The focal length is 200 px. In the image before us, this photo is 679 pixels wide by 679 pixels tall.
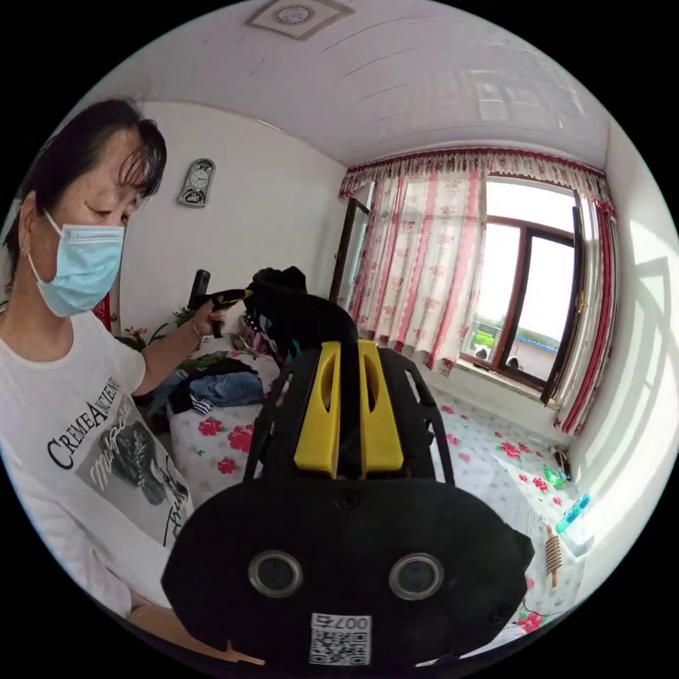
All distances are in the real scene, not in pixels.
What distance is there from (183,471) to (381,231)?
2.654 m

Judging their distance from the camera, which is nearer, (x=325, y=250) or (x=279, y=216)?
(x=279, y=216)

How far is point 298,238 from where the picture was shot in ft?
7.476

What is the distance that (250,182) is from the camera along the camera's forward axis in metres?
1.594

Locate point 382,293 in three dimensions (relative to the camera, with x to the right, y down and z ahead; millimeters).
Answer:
(456, -614, 2142)

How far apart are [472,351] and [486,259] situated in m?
0.928

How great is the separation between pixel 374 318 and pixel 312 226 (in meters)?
1.493

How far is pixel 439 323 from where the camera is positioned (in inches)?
67.56

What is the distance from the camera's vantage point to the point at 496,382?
1.395m

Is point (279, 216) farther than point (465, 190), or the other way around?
point (279, 216)

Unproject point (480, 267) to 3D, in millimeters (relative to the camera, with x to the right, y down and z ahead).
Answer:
(1231, -708, 1412)

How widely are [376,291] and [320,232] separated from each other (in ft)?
3.907

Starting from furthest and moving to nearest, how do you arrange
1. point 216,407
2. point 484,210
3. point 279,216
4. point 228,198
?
point 279,216 > point 228,198 > point 484,210 > point 216,407

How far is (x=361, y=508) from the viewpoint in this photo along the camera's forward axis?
4.2cm

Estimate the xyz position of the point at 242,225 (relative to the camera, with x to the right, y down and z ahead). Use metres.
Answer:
(-1.083, -1.332, 1.755)

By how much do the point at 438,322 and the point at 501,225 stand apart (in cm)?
124.1

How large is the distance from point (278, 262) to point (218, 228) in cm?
81.4

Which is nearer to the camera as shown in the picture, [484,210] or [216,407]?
[216,407]

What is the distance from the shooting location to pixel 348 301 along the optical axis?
2.451 metres

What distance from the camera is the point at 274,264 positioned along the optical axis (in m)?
2.181

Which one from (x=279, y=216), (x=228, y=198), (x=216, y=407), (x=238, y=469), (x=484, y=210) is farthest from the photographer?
(x=279, y=216)

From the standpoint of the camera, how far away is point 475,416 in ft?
4.738

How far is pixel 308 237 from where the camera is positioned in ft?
7.739
